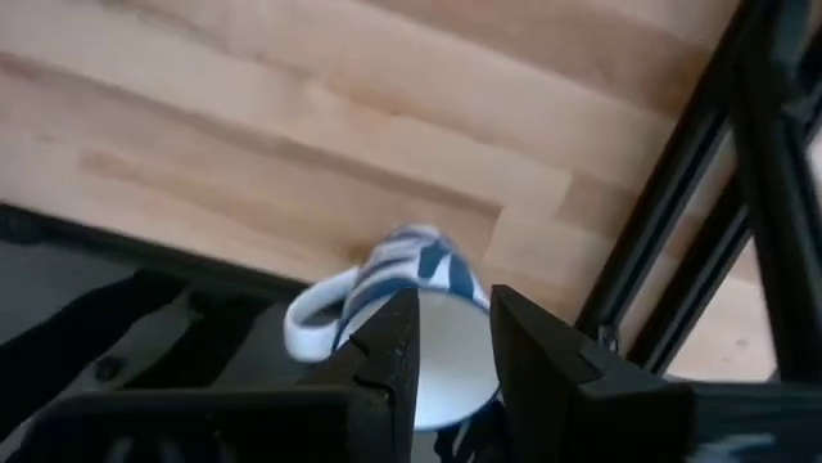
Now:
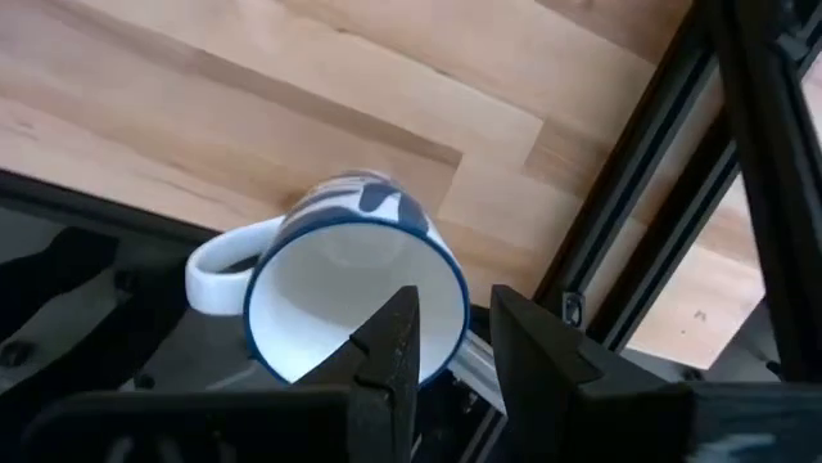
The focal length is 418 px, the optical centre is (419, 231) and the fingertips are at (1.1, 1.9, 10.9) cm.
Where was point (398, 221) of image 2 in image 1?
[449, 286]
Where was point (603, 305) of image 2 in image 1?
[639, 337]
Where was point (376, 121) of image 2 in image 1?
[428, 184]
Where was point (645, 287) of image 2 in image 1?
[681, 317]
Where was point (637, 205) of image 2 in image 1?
[668, 240]
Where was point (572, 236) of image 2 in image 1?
[606, 272]
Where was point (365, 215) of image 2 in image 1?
[423, 283]
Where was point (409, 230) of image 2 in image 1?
[458, 294]
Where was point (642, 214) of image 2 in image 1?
[674, 248]
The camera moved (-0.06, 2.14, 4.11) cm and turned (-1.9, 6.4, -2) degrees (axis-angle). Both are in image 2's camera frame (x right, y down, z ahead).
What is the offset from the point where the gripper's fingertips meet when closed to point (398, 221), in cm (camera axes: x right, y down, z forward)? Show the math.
In image 1: (449, 286)
Lens distortion: small
Corrected for the turn = (449, 286) rotated by (1.9, -6.4, 2) degrees = (401, 272)
Parallax in y = 272 - 221 = 51 px
Pixels from centre = 272 - 231 = 41 px
Depth = (focal length × move down - pixels from centre × move ahead) / parallax = (418 × 2.14 - 41 × 4.11) / 51 = (894.52 - 168.51) / 51 = 726.01 / 51 = 14.2 cm
Right of the camera = (x - centre x) × depth / focal length = (398 - 419) × 14.2 / 418 = -0.7 cm
Down from the camera = (y - centre y) × depth / focal length = (221 - 231) × 14.2 / 418 = -0.3 cm
Offset = (right, down, depth) - fingertips = (-0.7, -0.3, 14.2) - (1.1, 1.9, 10.9) = (-1.8, -2.2, 3.3) cm
Between the fingers? no
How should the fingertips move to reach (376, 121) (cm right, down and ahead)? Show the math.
In image 1: (428, 184)
Lens distortion: small
Corrected for the turn = (428, 184) rotated by (1.9, -6.4, 2) degrees = (383, 169)
Parallax in y = 169 - 121 = 48 px
Pixels from centre = 169 - 231 = -62 px
Depth = (focal length × move down - pixels from centre × move ahead) / parallax = (418 × 2.14 - (-62) × 4.11) / 48 = (894.52 - (-254.82)) / 48 = 1149.34 / 48 = 23.9 cm
Right of the camera = (x - centre x) × depth / focal length = (376 - 419) × 23.9 / 418 = -2.5 cm
Down from the camera = (y - centre y) × depth / focal length = (121 - 231) × 23.9 / 418 = -6.3 cm
Offset = (right, down, depth) - fingertips = (-2.5, -6.3, 23.9) - (1.1, 1.9, 10.9) = (-3.6, -8.2, 13.0) cm
Between the fingers? no
